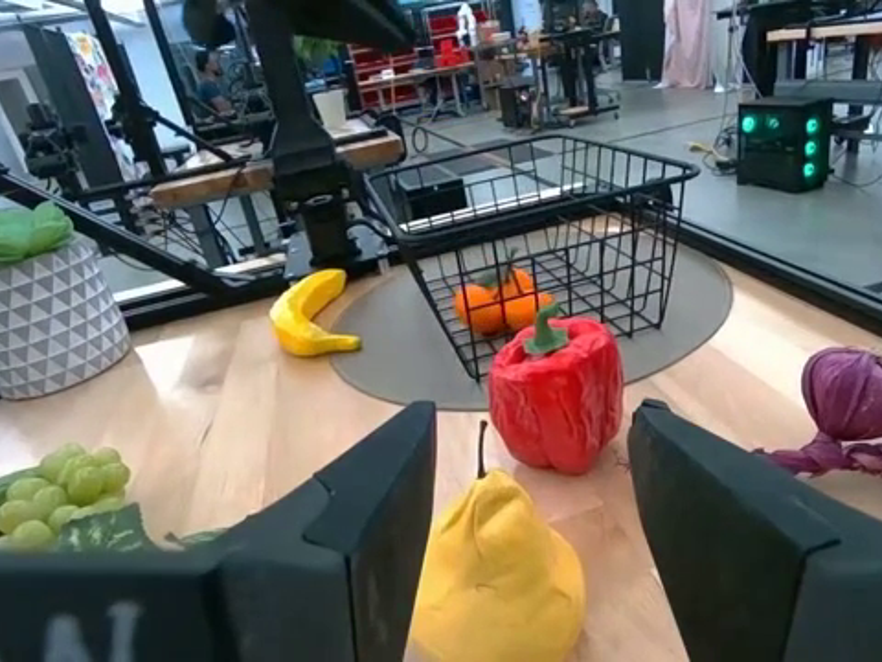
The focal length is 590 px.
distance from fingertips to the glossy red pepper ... 0.204 m
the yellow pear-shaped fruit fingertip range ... 0.122 m
